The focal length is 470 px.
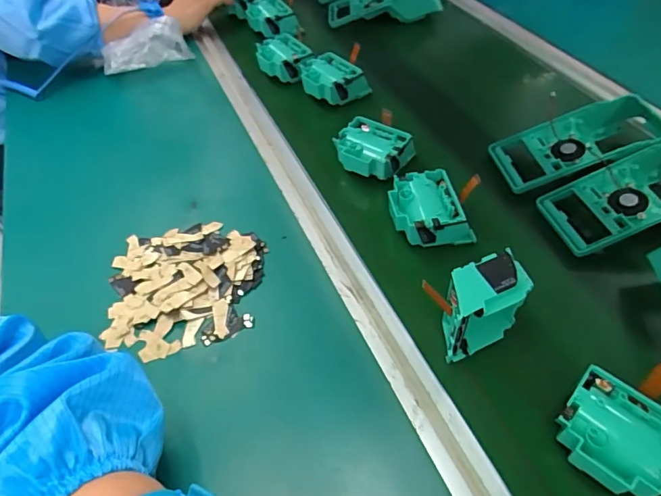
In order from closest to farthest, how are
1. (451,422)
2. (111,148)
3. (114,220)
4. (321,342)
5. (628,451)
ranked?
(628,451) < (451,422) < (321,342) < (114,220) < (111,148)

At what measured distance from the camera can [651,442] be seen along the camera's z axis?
0.306 m

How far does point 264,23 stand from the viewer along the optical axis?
29.94 inches

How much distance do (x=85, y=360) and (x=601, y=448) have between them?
0.340m

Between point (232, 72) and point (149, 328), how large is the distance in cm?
45.4

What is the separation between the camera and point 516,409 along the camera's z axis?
1.212ft

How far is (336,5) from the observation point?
33.35 inches

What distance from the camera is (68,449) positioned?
0.819 ft

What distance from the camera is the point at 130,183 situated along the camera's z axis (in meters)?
0.627

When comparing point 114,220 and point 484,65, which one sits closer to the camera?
point 114,220

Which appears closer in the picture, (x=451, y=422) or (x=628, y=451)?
(x=628, y=451)

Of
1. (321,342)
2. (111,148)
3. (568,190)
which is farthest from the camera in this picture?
(111,148)

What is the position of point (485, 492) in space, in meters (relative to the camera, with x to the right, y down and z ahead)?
(0.108, 0.170, 0.324)

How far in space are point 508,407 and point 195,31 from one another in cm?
74.7

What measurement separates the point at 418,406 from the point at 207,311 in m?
0.203

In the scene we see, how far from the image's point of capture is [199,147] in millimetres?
644

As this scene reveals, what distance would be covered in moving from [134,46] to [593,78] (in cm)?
67.7

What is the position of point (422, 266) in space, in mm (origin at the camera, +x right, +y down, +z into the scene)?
(92, 19, 464)

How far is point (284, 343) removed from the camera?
40.9cm

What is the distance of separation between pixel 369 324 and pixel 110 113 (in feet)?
1.701

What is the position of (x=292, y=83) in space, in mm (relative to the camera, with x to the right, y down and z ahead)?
(-55, -241, 684)

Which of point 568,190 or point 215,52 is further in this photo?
point 215,52

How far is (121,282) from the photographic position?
1.503 ft
